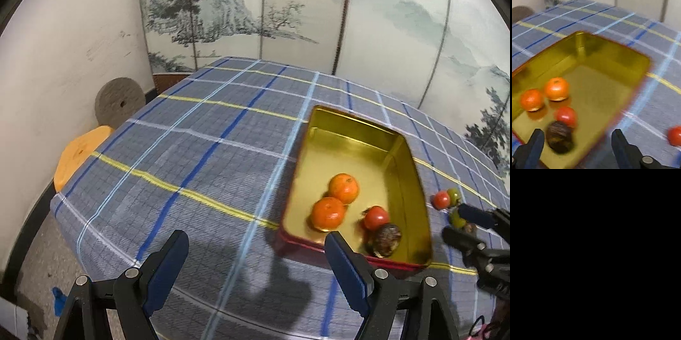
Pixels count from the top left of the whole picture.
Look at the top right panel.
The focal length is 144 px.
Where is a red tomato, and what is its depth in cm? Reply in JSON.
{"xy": [566, 116], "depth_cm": 19.1}
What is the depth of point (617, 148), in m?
0.089
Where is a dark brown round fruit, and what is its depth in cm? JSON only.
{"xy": [560, 139], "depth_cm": 16.7}
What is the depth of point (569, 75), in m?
0.276
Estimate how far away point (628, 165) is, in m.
0.071
